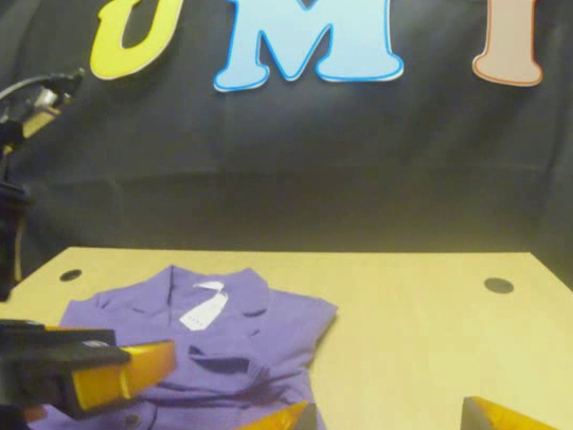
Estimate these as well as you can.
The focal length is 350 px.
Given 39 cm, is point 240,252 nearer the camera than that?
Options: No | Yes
No
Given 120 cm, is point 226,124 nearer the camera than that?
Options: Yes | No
Yes
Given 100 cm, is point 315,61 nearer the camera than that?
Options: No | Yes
Yes
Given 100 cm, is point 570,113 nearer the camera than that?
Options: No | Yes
Yes
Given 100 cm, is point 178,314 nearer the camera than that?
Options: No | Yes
Yes
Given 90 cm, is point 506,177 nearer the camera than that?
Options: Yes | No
Yes
